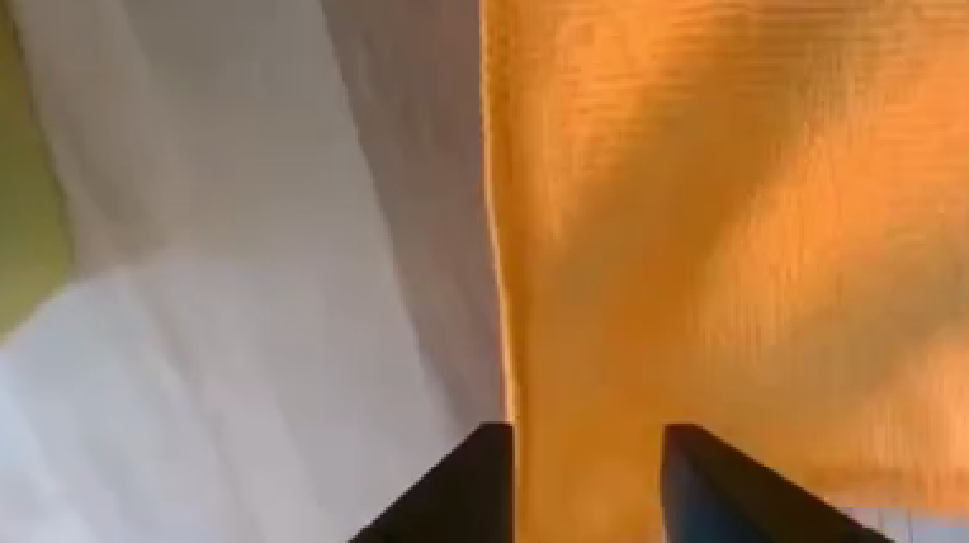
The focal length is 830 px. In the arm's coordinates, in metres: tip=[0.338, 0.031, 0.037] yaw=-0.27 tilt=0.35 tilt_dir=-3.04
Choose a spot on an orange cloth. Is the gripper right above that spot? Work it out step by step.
Orange cloth: at (911, 95)
Where the gripper would land: (671, 305)
Gap right in the picture: about 0.034 m
Gap up in the picture: about 0.041 m
Picture right, in the arm's axes = (cos(yaw), sin(yaw)) = (cos(-0.27), sin(-0.27)) = (0.964, -0.267)
Picture up, in the arm's axes = (-sin(yaw), cos(yaw)) = (0.267, 0.964)
Move = gap right * picture right + gap up * picture up = 0.034 * (0.964, -0.267) + 0.041 * (0.267, 0.964) = (0.044, 0.030) m
Goal = tip + move = (0.338, 0.031) + (0.044, 0.030) = (0.382, 0.061) m
Length of the move = sqrt(0.044^2 + 0.030^2) = 0.053 m
Lined up (within 0.02 m)? 0.053 >= 0.02, so no
